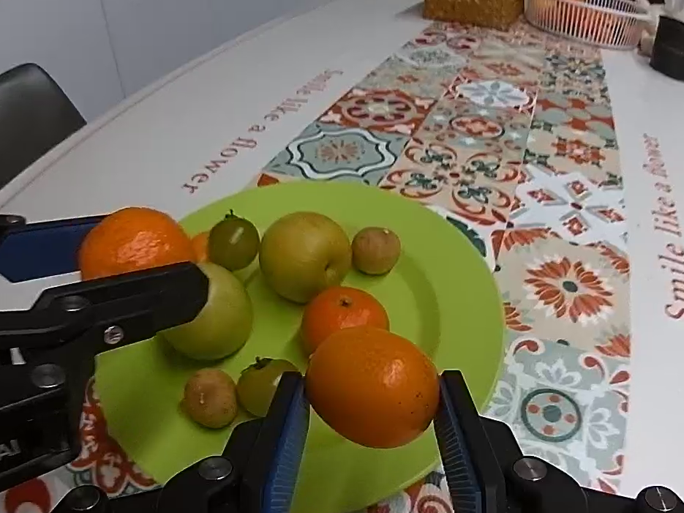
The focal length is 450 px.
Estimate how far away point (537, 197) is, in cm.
32.6
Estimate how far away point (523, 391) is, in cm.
21.2
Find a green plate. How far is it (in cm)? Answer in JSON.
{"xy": [439, 295], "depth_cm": 24.0}
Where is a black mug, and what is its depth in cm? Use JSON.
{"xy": [679, 40], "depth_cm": 53.0}
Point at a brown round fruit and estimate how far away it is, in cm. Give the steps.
Position in the image: (374, 245)
Edge pixels: (376, 227), (376, 274)
Size in pixels = 274 - 227 = 47 px
Actual size ≈ 2.6 cm
Depth = focal length · actual size / size in pixels = 450 · 2.6 / 47 = 24.9 cm
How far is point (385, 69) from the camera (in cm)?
52.2
